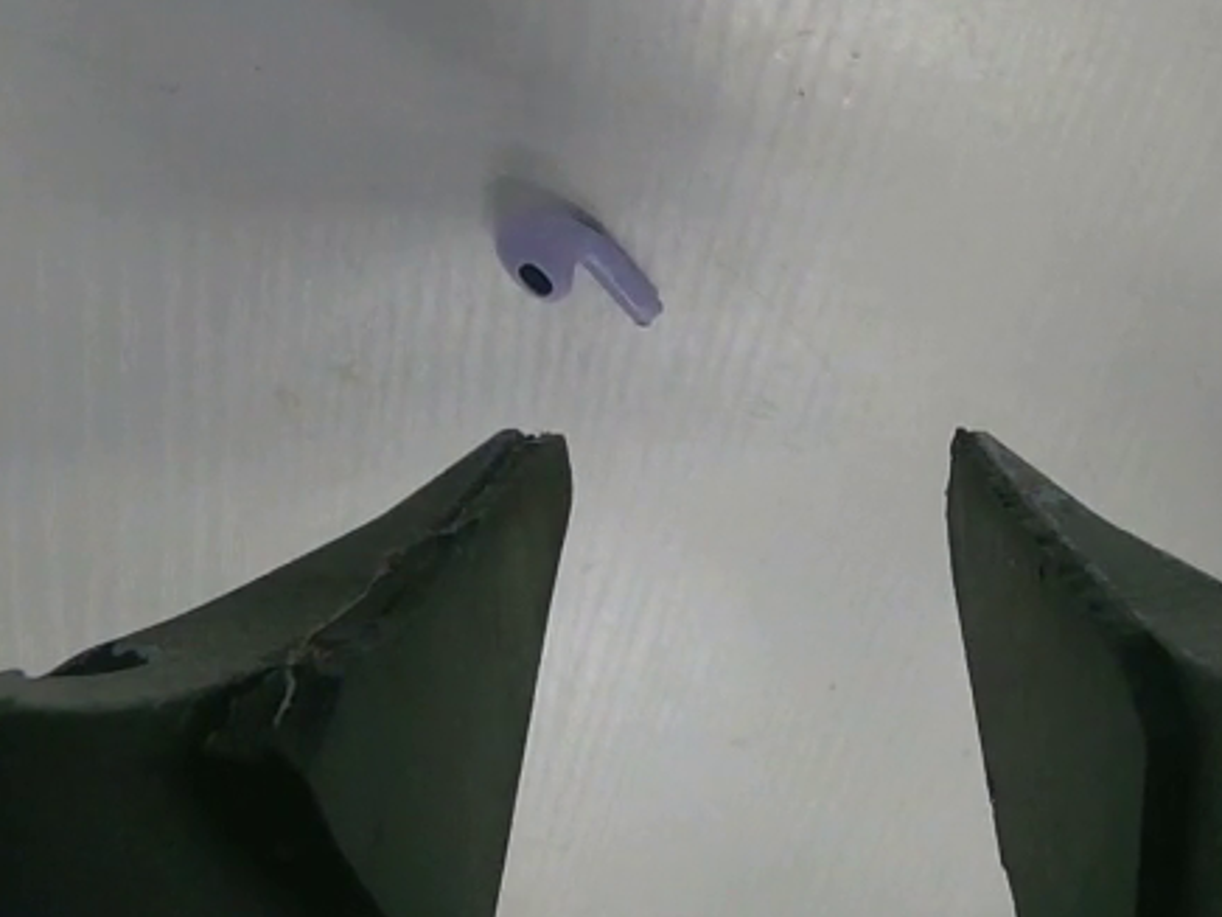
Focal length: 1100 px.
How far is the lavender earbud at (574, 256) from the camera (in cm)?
19.2
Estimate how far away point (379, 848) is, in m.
0.079
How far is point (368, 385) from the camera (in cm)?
19.3
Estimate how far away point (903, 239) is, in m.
0.206
